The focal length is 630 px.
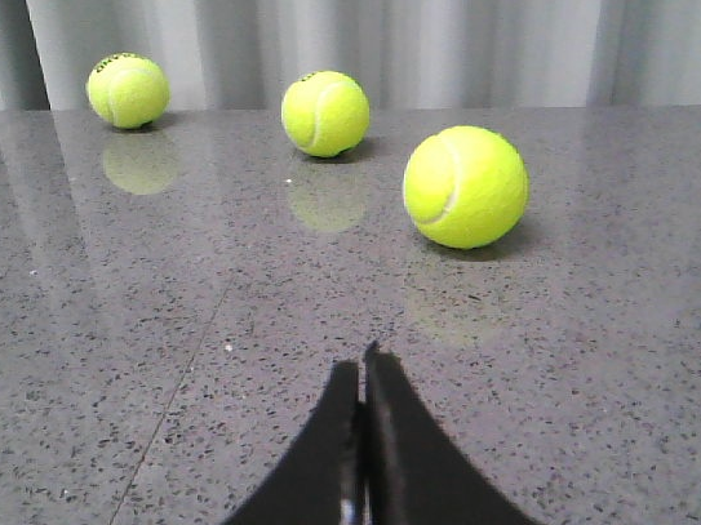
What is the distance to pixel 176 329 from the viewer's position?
0.930 ft

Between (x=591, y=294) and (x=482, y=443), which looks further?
(x=591, y=294)

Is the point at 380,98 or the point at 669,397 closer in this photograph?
the point at 669,397

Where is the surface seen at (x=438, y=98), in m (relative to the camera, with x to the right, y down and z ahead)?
(0.090, -0.169, 0.642)

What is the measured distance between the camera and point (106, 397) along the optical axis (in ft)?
0.80

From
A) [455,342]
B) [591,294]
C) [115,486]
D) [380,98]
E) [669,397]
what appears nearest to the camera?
[115,486]

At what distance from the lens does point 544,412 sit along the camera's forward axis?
225 millimetres

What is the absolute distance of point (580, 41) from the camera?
0.61 meters

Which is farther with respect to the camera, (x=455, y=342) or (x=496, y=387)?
(x=455, y=342)

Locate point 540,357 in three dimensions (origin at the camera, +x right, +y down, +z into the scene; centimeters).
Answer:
(7.6, 3.8, 25.3)

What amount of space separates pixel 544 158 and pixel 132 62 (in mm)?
353

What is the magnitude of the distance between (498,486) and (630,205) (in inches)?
9.91

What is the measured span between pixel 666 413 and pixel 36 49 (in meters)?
0.68

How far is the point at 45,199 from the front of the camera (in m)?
0.44

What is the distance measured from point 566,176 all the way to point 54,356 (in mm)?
337

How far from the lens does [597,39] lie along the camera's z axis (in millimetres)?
609

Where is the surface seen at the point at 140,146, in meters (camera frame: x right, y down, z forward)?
(-0.190, -0.105, 0.572)

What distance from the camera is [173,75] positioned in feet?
2.11

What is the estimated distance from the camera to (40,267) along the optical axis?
348 mm

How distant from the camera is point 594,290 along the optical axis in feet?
0.98

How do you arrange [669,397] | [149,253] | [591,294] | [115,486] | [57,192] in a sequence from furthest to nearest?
[57,192], [149,253], [591,294], [669,397], [115,486]

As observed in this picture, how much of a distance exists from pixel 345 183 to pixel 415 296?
16.3 centimetres

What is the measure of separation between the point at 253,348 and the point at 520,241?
16.4cm
